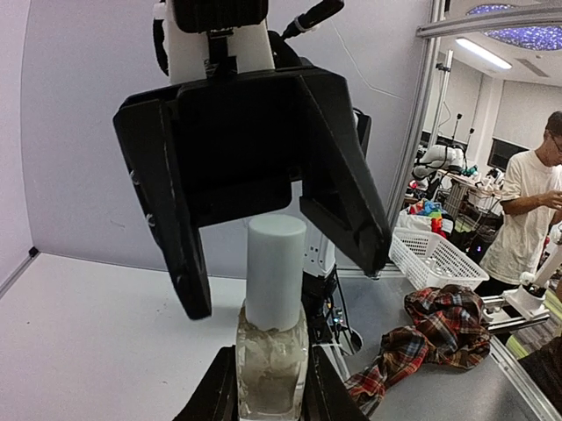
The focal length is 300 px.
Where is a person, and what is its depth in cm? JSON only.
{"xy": [527, 210], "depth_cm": 103.6}
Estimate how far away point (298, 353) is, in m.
0.078
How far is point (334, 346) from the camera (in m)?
0.586
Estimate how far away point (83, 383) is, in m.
0.388
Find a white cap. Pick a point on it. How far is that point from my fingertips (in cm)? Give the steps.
Where the fingertips would meet: at (274, 356), depth ≈ 9.4 cm
White cap: at (275, 272), depth ≈ 7.5 cm
Ahead = object depth - fingertip depth = 7.5 - 9.4 = -1.9 cm
Right of the fingertips ≈ 0.0 cm
Down from the fingertips ≈ -3.5 cm
Total distance = √(ahead² + right² + down²) = √((-1.9)² + 0.0² + (-3.5)²) = 4.0 cm
